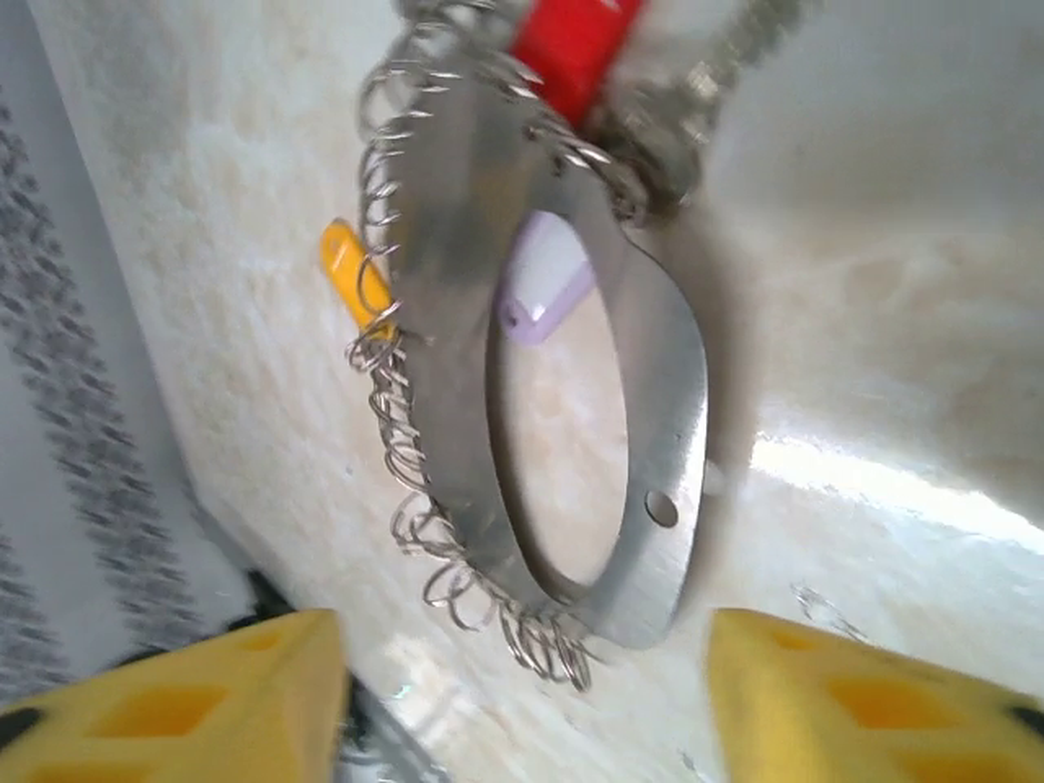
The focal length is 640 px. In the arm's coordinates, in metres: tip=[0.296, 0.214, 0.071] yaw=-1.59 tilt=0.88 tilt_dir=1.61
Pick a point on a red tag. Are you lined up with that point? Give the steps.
Red tag: pixel (571, 39)
Spot straight below the gripper: (763, 479)
Gap right in the image ≈ -0.052 m
Gap up in the image ≈ 0.078 m
Image right, in the arm's axes = (cos(yaw), sin(yaw)) = (cos(-1.59), sin(-1.59)) = (-0.019, -1.000)
Image up, in the arm's axes = (-sin(yaw), cos(yaw)) = (1.000, -0.019)
Move = gap right × image right + gap up × image up = -0.052 × (-0.019, -1.000) + 0.078 × (1.000, -0.019) = (0.079, 0.051) m
New position = tip + move = (0.296, 0.214) + (0.079, 0.051) = (0.375, 0.265) m
Length of the move = √(0.079² + 0.051²) = 0.094 m
Lined up (within 0.02 m)? 0.094 ≥ 0.02, so no
